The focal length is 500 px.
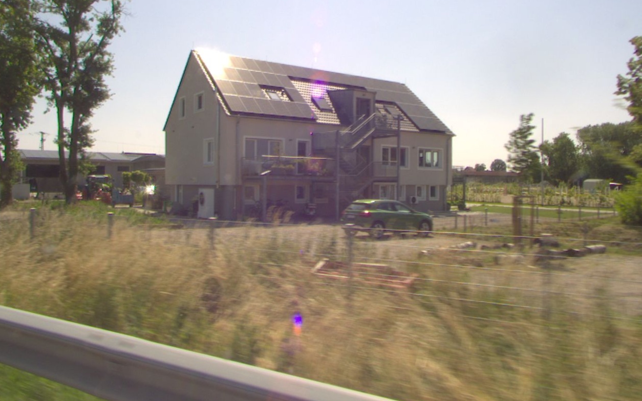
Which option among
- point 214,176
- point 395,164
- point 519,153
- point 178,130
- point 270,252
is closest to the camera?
point 270,252

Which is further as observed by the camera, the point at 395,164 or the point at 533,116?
the point at 395,164

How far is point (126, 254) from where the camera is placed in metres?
6.41

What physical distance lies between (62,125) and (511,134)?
1175 inches

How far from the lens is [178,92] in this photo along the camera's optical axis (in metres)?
34.9

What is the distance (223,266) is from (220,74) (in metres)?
25.5

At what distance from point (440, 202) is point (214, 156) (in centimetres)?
1873

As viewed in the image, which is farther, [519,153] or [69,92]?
[69,92]

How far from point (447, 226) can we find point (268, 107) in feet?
41.4

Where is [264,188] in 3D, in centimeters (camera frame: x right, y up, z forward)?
(-303, 62, 2717)

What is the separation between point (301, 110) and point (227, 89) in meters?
5.01

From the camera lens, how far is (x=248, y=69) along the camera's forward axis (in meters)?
33.5

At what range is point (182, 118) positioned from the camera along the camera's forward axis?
34.6 meters

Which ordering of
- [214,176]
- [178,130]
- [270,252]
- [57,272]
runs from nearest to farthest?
[57,272]
[270,252]
[214,176]
[178,130]

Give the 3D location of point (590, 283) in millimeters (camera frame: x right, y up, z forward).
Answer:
(6190, -1829, 11911)

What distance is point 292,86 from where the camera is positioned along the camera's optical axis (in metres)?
34.3

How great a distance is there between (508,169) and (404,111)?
23583 millimetres

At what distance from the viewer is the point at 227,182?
1132 inches

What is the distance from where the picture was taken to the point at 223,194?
2981cm

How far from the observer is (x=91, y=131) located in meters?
33.8

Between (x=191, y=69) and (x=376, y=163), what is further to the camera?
(x=376, y=163)

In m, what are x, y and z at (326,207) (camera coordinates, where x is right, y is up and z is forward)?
(0.36, -0.41, 33.33)

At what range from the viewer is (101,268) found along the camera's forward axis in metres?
6.54
